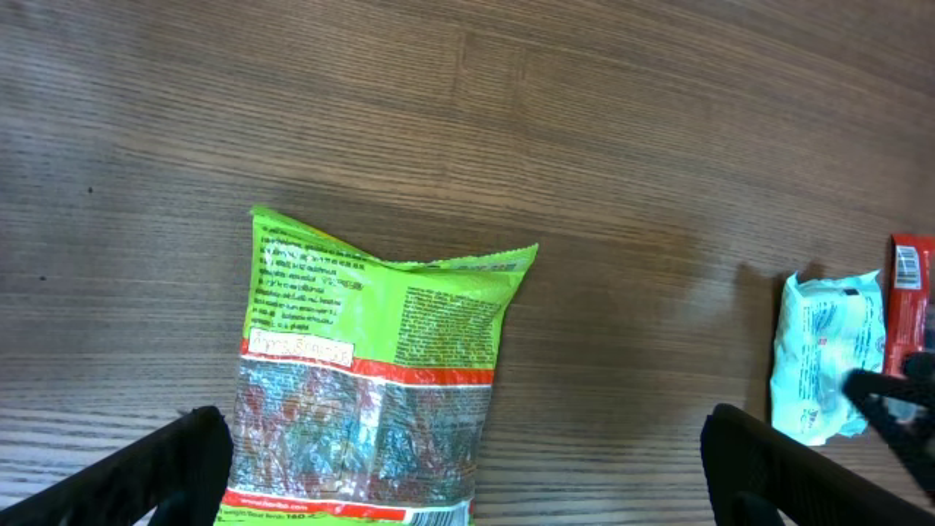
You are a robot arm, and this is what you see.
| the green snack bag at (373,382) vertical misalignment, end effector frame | 8.1 cm down |
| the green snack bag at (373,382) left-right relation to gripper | Left |
